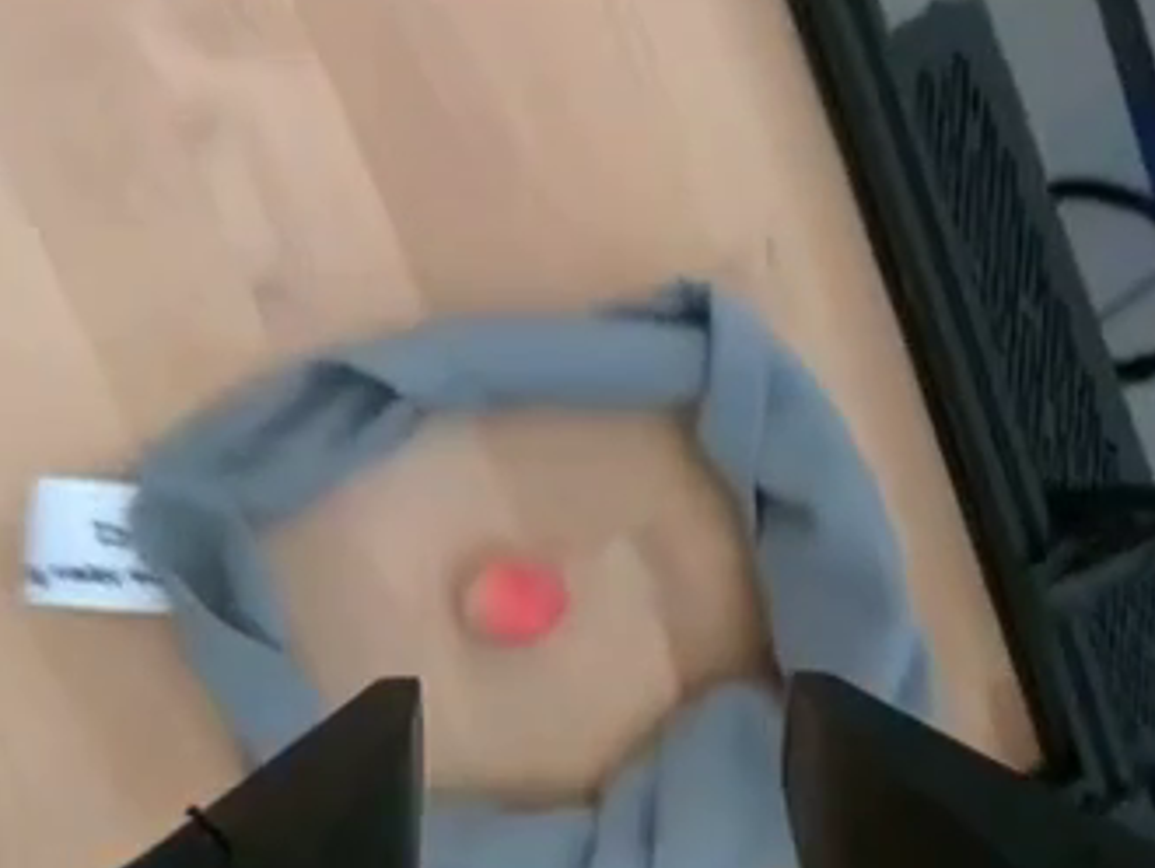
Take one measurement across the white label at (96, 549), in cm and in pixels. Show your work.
Physical size ≈ 3.6 cm
Edge pixels: (96, 481), (96, 610)
Size in the image = 610 - 481 = 129 px
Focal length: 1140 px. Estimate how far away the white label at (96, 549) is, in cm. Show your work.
Distance from the camera = focal length * physical size / size in the image = 1140 * 3.6 / 129 = 31.8 cm
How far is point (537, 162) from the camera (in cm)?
35.6
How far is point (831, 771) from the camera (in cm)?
9.2
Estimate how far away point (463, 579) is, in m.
0.354
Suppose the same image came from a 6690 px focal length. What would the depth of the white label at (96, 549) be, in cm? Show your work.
Distance from the camera = focal length * physical size / size in the image = 6690 * 3.6 / 129 = 186.7 cm
